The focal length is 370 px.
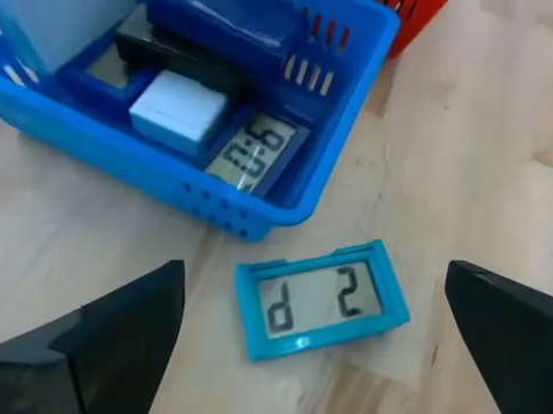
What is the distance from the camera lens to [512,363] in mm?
79

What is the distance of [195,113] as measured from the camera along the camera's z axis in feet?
0.548

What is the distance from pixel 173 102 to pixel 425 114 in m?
0.144

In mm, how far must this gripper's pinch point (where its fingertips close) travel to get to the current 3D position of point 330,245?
61

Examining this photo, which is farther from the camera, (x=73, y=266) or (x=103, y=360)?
(x=73, y=266)

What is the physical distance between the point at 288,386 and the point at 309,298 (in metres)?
0.034

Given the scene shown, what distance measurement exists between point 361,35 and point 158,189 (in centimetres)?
10.9

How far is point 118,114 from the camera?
0.174 m

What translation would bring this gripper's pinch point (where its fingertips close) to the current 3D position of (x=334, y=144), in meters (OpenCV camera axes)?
(0.008, -0.042, 0.022)

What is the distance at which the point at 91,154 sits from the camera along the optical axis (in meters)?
0.150

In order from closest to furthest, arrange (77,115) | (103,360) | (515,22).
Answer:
(103,360) < (77,115) < (515,22)

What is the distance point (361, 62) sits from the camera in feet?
0.546

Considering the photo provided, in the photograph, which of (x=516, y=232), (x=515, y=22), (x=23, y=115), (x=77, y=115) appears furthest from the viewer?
(x=515, y=22)

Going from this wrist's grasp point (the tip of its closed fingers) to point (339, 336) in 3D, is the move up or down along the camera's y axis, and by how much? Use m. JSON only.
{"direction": "down", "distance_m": 0.030}

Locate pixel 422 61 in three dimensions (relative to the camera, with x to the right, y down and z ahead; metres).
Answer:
(0.095, -0.095, 0.241)

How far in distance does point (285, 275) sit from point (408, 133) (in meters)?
0.115

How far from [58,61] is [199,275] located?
114mm

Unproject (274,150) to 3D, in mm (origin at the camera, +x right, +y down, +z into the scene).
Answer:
(-1, -27, 175)

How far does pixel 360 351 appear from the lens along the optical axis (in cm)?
15.0

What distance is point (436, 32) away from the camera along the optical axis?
0.257m

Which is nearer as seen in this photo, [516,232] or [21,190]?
[21,190]

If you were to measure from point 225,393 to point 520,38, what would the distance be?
30.8 cm

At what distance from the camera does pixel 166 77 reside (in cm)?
17.2

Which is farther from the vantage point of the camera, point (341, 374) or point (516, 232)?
point (516, 232)

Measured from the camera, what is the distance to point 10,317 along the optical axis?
139 mm

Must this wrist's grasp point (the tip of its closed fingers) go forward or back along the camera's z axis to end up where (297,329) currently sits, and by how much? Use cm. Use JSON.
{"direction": "forward", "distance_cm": 3.3}

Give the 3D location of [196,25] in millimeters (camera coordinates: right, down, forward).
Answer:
(-34, -78, 160)
